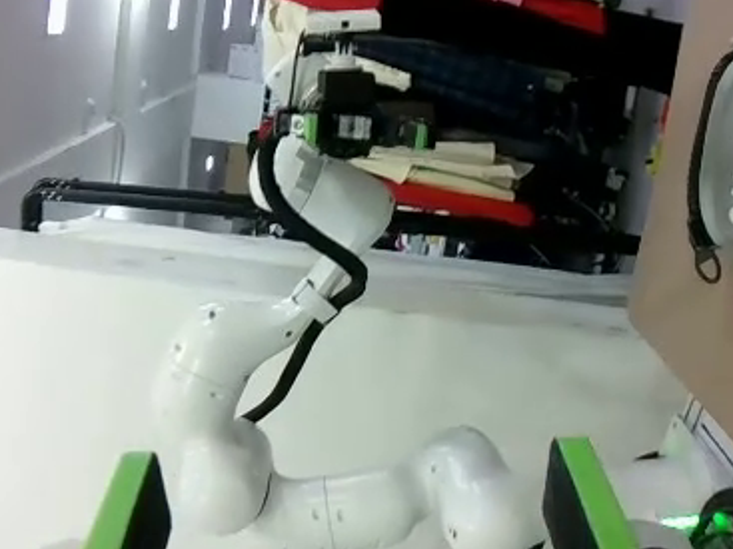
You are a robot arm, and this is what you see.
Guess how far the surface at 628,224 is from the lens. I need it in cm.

291.8 centimeters

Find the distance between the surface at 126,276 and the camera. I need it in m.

1.823 meters

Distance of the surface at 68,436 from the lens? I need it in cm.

192.5 centimeters

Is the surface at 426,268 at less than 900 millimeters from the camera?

Nope

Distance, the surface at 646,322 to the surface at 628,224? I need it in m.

2.128 meters

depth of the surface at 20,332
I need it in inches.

72.3 inches

